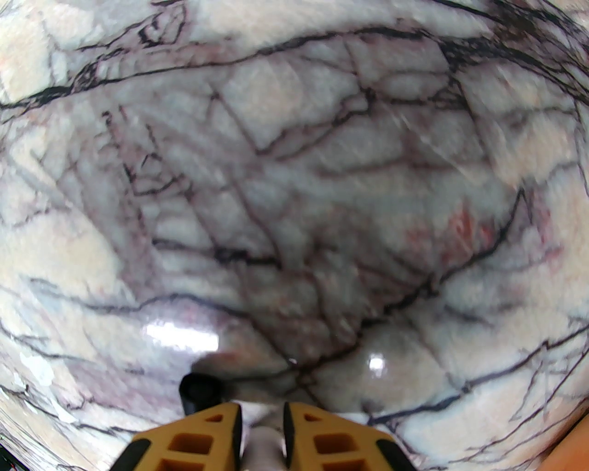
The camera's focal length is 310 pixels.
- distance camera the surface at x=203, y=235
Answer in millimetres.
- 85 millimetres.
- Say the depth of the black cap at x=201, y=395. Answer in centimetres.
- 9.0 centimetres.
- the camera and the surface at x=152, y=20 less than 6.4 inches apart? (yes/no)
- Yes.
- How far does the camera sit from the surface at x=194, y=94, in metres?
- 0.075 metres.
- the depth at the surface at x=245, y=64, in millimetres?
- 71 millimetres.
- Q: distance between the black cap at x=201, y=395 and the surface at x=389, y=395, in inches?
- 2.5 inches.
